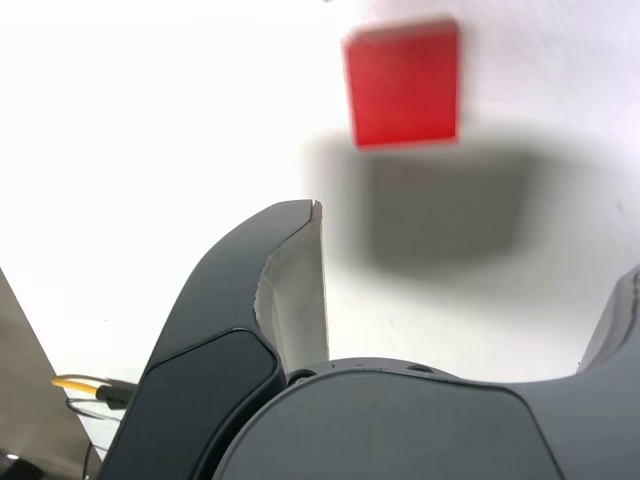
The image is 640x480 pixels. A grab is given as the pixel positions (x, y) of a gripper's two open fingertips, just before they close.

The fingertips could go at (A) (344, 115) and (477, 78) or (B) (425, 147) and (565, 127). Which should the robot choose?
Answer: A

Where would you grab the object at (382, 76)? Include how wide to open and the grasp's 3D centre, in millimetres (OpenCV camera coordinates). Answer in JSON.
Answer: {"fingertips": [[332, 84], [483, 68]], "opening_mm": 62, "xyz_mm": [37, -70, 165]}

